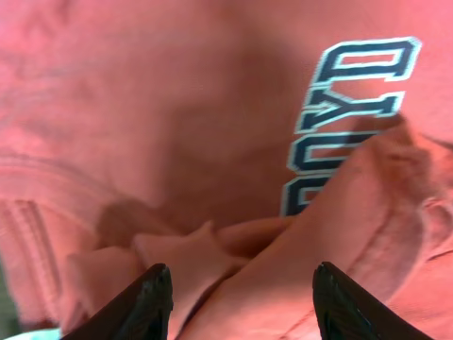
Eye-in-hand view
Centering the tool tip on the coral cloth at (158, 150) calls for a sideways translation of 40 mm to the left.
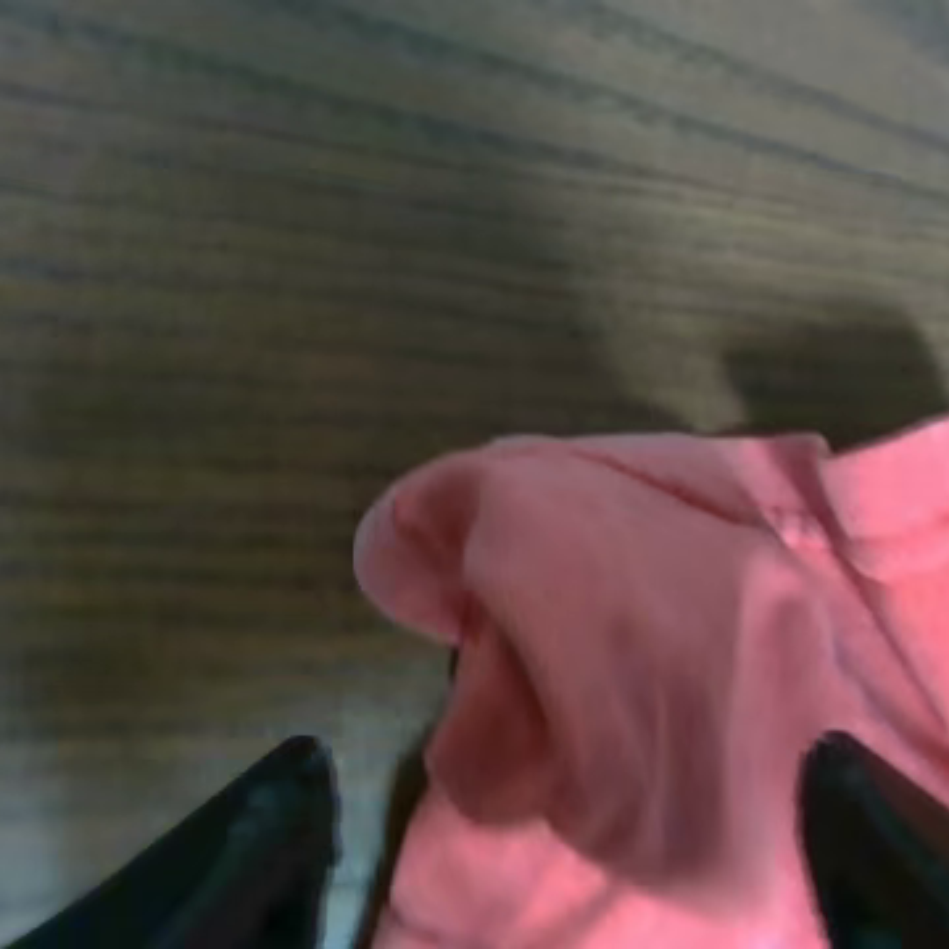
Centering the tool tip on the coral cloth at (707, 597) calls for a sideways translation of 21 mm to the right.
